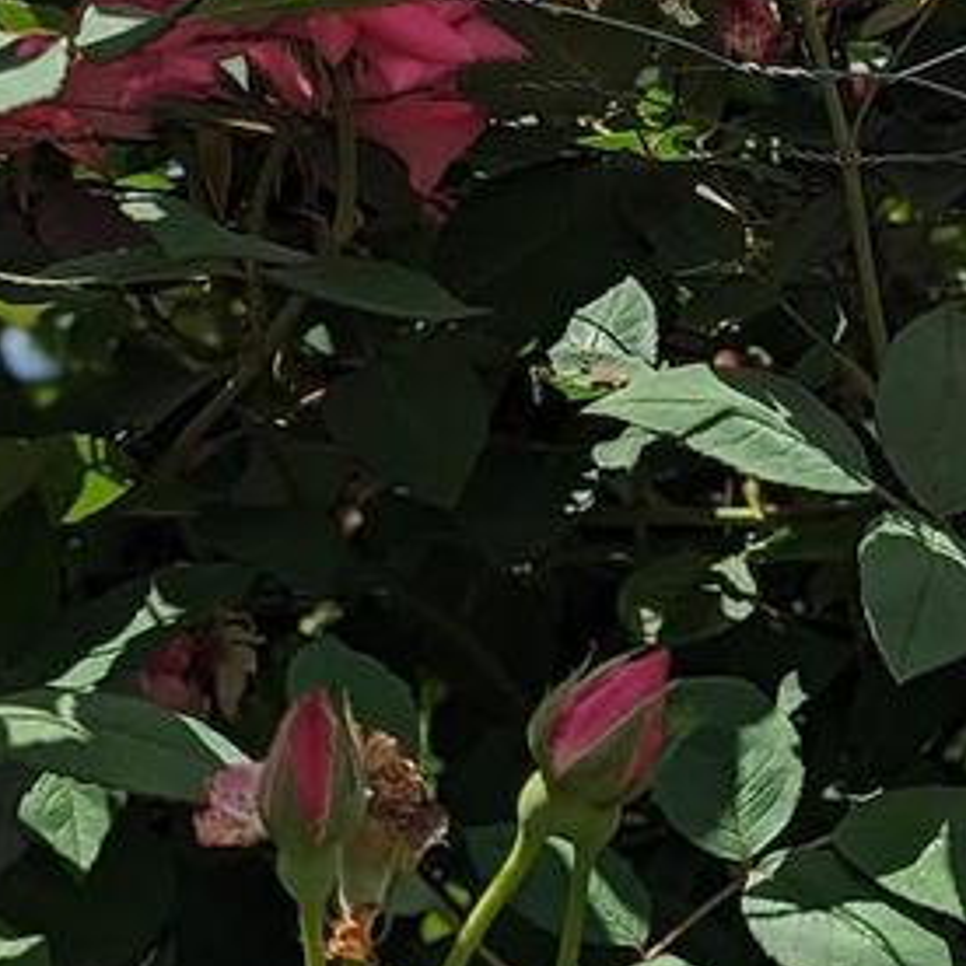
Query: what depth is the unopened rose bud at 309,792 at
No need to be exact.
Result: 89 cm
Query: Tell me the actual length of the unopened rose bud at 309,792. No need to be exact.
Result: 3 cm
